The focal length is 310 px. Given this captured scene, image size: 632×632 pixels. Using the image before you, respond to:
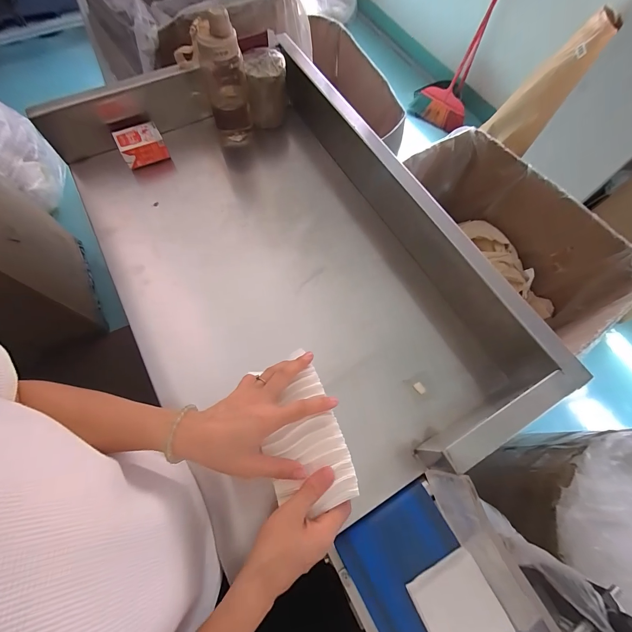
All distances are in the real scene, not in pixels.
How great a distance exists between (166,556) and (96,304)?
1527mm

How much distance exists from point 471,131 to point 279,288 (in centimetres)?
73.4

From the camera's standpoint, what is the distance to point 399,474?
0.449 m

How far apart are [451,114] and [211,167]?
1.875 metres

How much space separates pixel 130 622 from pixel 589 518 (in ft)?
2.569

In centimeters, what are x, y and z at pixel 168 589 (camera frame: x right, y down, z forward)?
(-12.5, 23.2, 26.3)

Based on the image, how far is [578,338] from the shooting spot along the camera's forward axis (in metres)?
0.661

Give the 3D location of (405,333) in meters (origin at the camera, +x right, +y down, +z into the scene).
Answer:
(0.154, 0.030, 0.533)

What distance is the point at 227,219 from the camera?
24.75 inches

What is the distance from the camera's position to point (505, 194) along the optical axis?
878 mm

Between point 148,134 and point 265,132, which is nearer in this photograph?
point 148,134

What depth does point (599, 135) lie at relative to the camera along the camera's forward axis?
1.245 m

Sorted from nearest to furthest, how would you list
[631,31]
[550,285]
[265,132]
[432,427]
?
[432,427] < [265,132] < [550,285] < [631,31]

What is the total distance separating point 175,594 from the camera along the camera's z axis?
0.268 m

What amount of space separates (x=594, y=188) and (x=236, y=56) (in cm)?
157.8

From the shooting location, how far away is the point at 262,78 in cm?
62.2

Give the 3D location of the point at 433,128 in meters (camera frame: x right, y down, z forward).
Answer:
(0.766, -1.226, 2.019)

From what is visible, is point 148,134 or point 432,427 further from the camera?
point 148,134

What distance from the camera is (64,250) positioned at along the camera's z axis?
1.350 meters

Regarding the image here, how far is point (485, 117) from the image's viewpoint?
1827 mm

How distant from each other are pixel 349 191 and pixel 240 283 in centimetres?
30.1

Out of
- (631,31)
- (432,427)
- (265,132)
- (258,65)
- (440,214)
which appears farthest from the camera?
(631,31)

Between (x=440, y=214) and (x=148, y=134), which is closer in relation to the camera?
(x=440, y=214)
